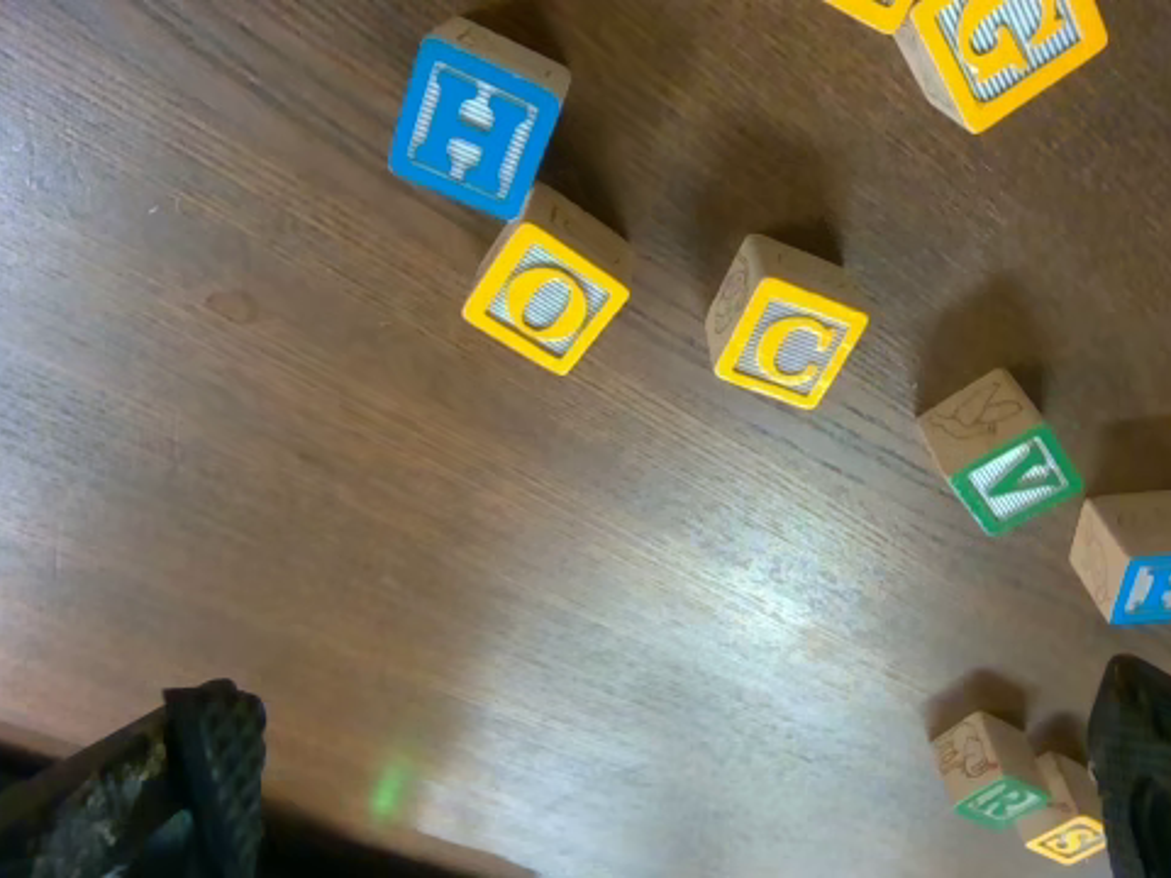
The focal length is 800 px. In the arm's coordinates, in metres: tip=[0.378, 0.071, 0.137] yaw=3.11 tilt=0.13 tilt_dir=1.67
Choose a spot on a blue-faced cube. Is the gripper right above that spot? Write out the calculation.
Blue-faced cube: pixel (1147, 557)
Going straight down, the gripper lands at: (645, 269)
Gap right in the image ≈ 0.155 m
Gap up in the image ≈ -0.080 m
Image right, in the arm's axes = (cos(yaw), sin(yaw)) = (cos(3.11), sin(3.11)) = (-1.000, 0.032)
Image up, in the arm's axes = (-sin(yaw), cos(yaw)) = (-0.032, -1.000)
Move = gap right * image right + gap up * image up = 0.155 * (-1.000, 0.032) + (-0.080) * (-0.032, -1.000) = (-0.152, 0.085) m
New position = tip + move = (0.378, 0.071) + (-0.152, 0.085) = (0.226, 0.156) m
Length of the move = sqrt((-0.152)^2 + 0.085^2) = 0.174 m
Lined up (within 0.02 m)? 0.174 >= 0.02, so no
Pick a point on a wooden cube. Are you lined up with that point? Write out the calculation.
Wooden cube: pixel (784, 330)
Going straight down, the gripper lands at: (645, 269)
Gap right in the image ≈ 0.034 m
Gap up in the image ≈ -0.004 m
Image right, in the arm's axes = (cos(yaw), sin(yaw)) = (cos(3.11), sin(3.11)) = (-1.000, 0.032)
Image up, in the arm's axes = (-sin(yaw), cos(yaw)) = (-0.032, -1.000)
Move = gap right * image right + gap up * image up = 0.034 * (-1.000, 0.032) + (-0.004) * (-0.032, -1.000) = (-0.034, 0.005) m
New position = tip + move = (0.378, 0.071) + (-0.034, 0.005) = (0.344, 0.076) m
Length of the move = sqrt((-0.034)^2 + 0.005^2) = 0.034 m
Lined up (within 0.02 m)? 0.034 >= 0.02, so no
